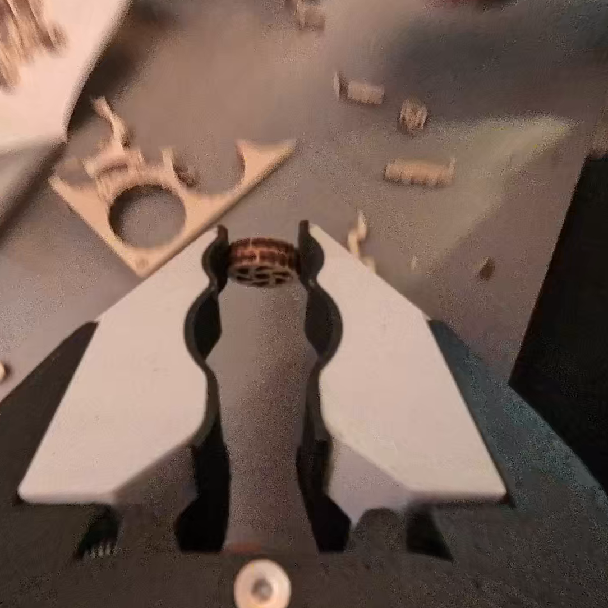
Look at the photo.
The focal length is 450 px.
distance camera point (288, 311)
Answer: Approximately 19.2 cm
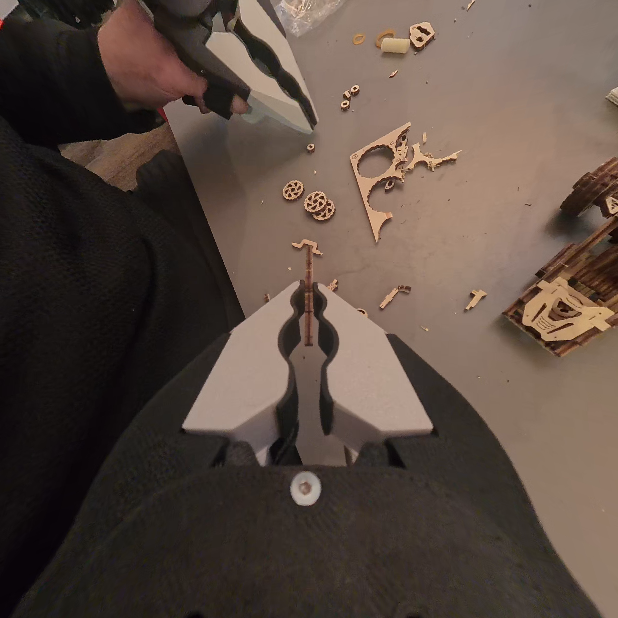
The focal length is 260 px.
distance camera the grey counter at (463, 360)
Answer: Approximately 17.2 cm
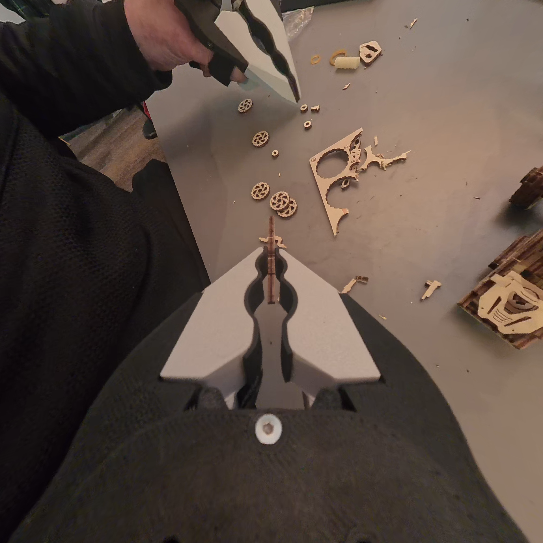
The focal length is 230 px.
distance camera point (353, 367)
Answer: Approximately 6.7 cm
